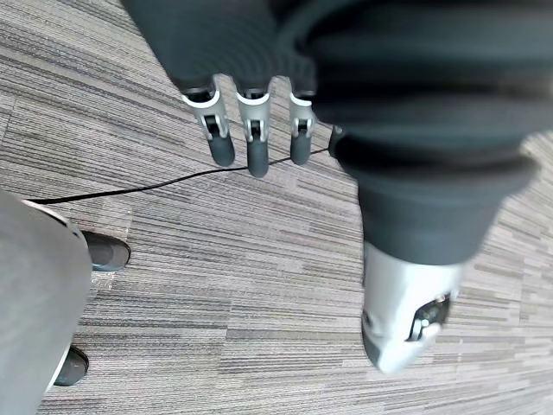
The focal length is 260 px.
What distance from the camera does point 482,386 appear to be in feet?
3.48

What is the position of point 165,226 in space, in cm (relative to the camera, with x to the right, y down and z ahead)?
(-24.8, 2.8, 54.7)

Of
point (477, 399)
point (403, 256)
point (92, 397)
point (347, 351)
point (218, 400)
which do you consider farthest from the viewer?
point (477, 399)

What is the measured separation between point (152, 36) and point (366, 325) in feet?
0.39

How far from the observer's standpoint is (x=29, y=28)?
0.45 metres

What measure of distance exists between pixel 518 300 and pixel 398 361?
1.57 m

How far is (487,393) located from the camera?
1.08 meters

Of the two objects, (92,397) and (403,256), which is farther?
(92,397)

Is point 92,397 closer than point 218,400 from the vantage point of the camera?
Yes

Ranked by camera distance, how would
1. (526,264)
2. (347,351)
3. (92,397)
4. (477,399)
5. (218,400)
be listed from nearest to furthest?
(92,397), (218,400), (347,351), (477,399), (526,264)

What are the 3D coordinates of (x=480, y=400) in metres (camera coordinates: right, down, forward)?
(0.803, 0.763, 1.053)

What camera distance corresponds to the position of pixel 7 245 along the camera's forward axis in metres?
0.12

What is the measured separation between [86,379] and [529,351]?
1.80 meters

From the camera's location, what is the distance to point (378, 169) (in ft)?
0.21

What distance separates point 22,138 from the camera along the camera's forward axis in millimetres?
445

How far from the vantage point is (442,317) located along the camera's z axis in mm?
82

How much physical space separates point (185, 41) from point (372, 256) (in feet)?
0.27

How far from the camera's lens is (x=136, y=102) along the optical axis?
521 mm

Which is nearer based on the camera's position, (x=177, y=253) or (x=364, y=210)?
(x=364, y=210)

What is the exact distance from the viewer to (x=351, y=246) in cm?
76.9

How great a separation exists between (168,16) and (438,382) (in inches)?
48.59

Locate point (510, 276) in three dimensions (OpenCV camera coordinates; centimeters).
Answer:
(103.3, 28.7, 119.1)

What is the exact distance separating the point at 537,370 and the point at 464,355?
27.97 inches
